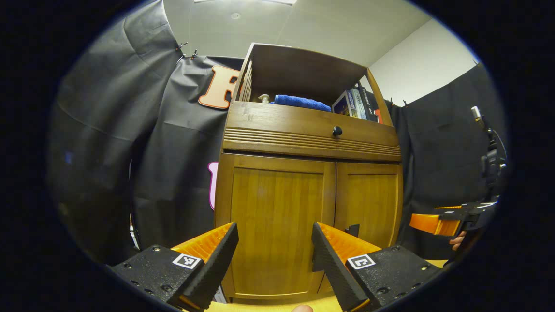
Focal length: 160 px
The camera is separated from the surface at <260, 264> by 26.8 cm.
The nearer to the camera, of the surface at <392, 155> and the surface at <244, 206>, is the surface at <244, 206>.
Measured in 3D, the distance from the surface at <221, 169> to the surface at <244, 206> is 9.9 cm.
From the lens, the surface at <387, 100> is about 102.4 cm away.
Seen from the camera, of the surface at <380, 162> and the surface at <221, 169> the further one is the surface at <380, 162>.
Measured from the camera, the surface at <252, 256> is 27.1 cm away.
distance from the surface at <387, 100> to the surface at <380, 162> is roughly 109.4 cm
